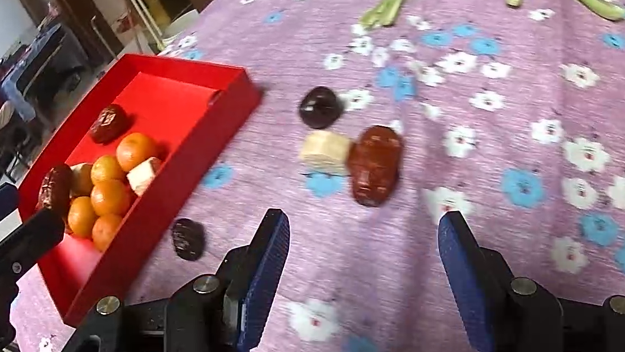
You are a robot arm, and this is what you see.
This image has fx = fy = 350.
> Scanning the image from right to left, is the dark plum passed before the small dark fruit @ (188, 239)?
yes
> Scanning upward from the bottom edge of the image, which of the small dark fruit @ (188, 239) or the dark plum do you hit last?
the dark plum
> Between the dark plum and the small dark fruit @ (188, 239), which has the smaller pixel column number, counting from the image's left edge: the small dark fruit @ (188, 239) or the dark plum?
the small dark fruit
